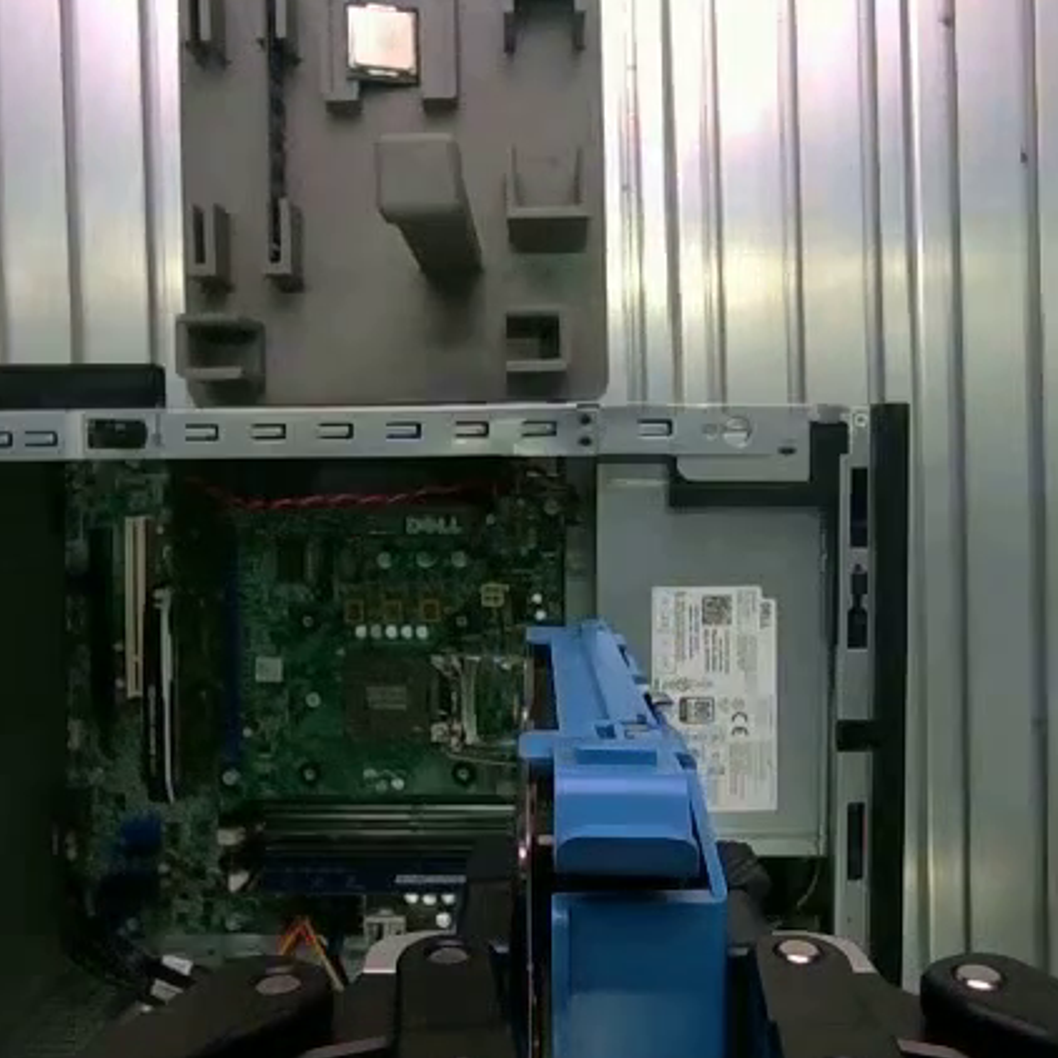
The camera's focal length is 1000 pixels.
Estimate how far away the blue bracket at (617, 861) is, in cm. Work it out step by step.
Physical span ≈ 2.1 cm
Edges: (554, 867), (716, 852)
Apparent span = √((716 - 554)² + (867 - 852)²) = 163 px
Distance from the camera = focal length · physical span / apparent span = 1000 · 2.1 / 163 = 12.9 cm
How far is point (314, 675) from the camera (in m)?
0.481
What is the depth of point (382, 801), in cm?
48.3
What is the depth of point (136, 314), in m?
0.498
